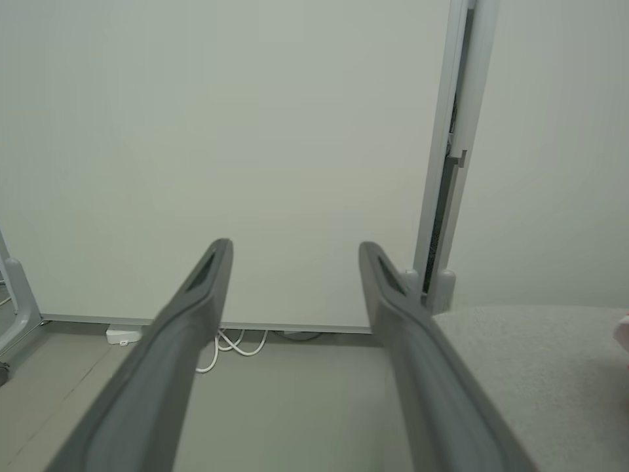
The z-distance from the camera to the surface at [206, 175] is 64 centimeters.
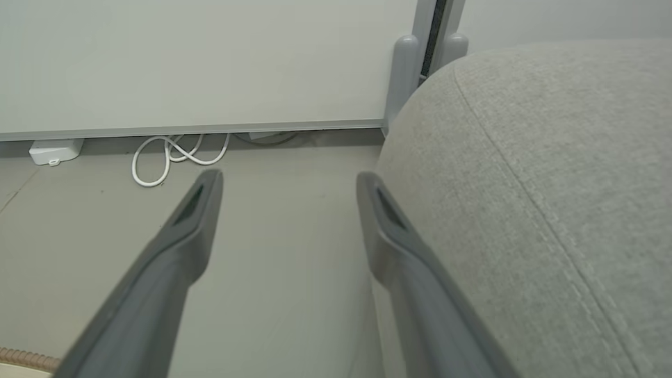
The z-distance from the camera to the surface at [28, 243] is 51 centimeters.
